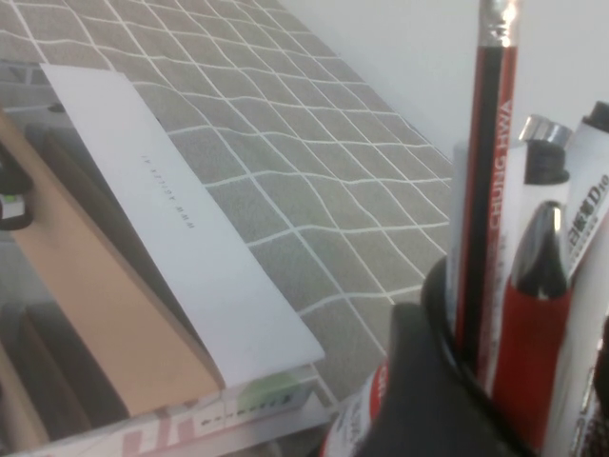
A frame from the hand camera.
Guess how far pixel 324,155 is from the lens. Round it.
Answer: ~40 centimetres
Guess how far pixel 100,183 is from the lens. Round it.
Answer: ~24 centimetres
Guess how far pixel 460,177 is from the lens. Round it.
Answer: ~12 centimetres
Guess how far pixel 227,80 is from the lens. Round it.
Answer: ~43 centimetres
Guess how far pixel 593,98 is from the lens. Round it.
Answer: ~41 centimetres
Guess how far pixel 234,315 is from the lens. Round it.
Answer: ~21 centimetres
